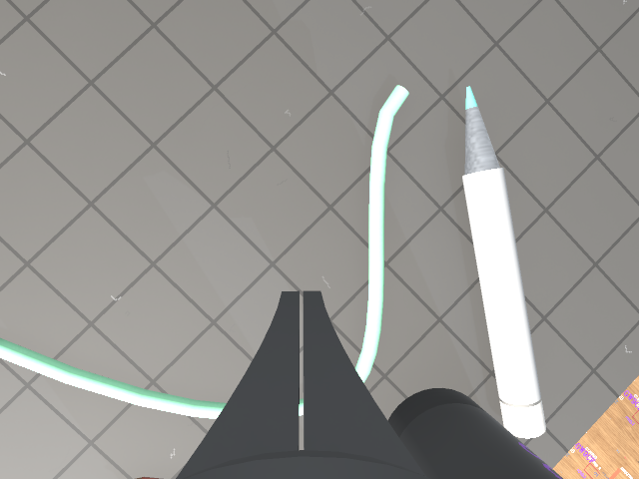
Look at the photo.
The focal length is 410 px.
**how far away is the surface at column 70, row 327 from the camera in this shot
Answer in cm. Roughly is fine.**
15 cm.

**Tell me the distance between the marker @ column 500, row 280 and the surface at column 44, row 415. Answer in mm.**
174 mm.

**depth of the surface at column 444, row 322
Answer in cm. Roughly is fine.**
16 cm.

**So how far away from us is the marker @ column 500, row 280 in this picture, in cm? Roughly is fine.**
15 cm.

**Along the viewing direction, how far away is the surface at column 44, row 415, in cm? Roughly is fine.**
15 cm.

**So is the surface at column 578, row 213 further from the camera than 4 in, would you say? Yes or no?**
Yes.

